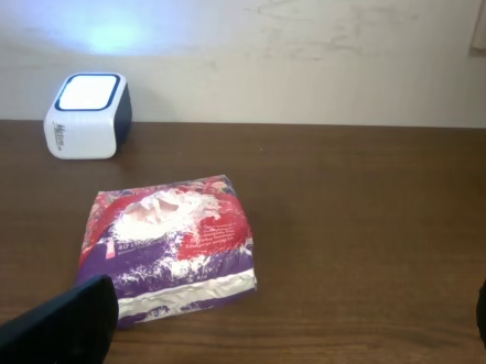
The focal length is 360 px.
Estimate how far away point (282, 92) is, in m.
0.606
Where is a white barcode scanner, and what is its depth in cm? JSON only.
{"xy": [88, 117], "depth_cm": 47.3}
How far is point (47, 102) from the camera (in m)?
0.596
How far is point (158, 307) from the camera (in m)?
0.267
